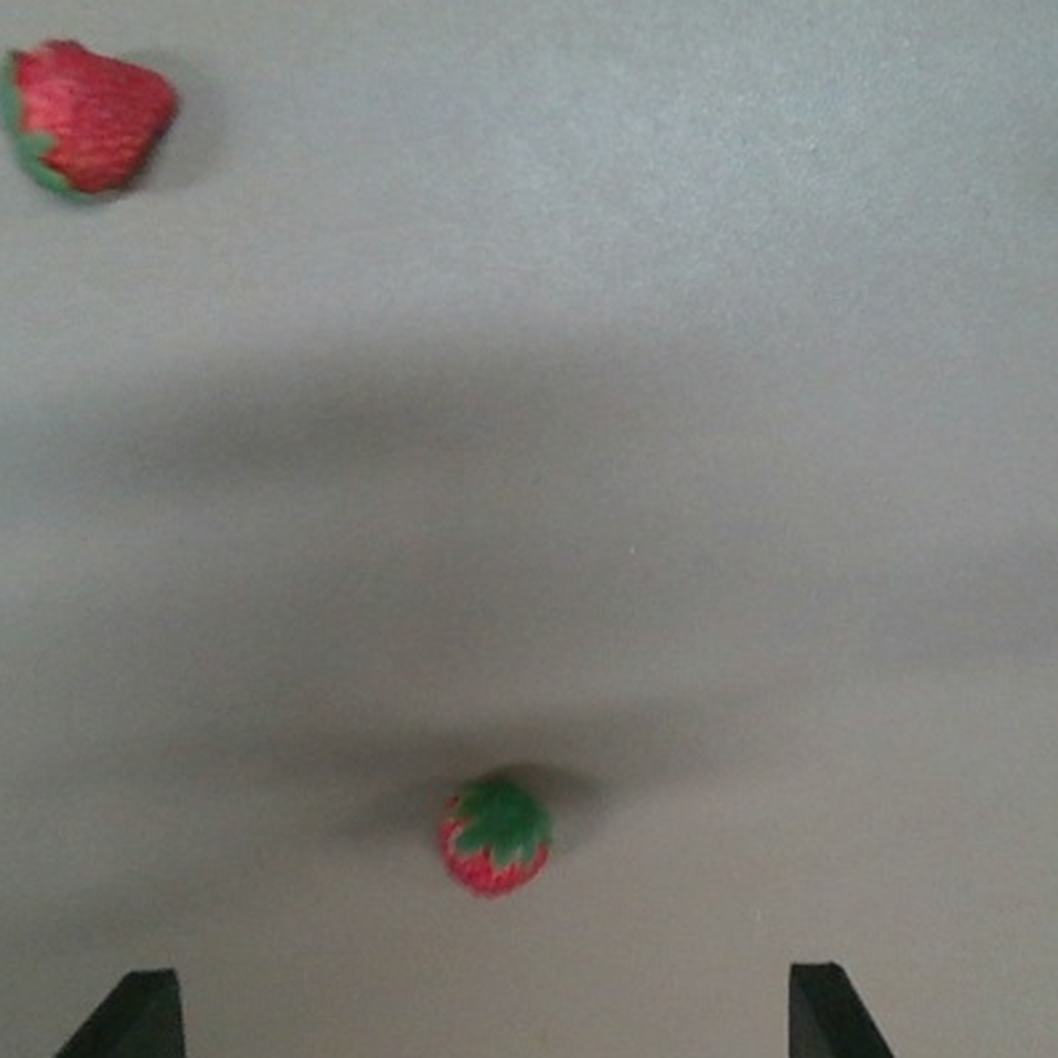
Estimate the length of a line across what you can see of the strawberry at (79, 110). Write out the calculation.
Physical size ≈ 3.0 cm
Edges: (51, 187), (99, 57)
Size in the image = √((99 − 51)² + (187 − 57)²) = 139 px
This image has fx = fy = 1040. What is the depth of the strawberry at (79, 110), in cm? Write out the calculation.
Depth = focal length × physical size ÷ size in the image = 1040 × 3.0 ÷ 139 = 22.4 cm
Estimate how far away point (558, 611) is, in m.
0.279
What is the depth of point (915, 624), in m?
0.283
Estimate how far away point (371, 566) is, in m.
0.274
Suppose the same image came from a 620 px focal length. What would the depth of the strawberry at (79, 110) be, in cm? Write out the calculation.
Depth = focal length × physical size ÷ size in the image = 620 × 3.0 ÷ 139 = 13.4 cm
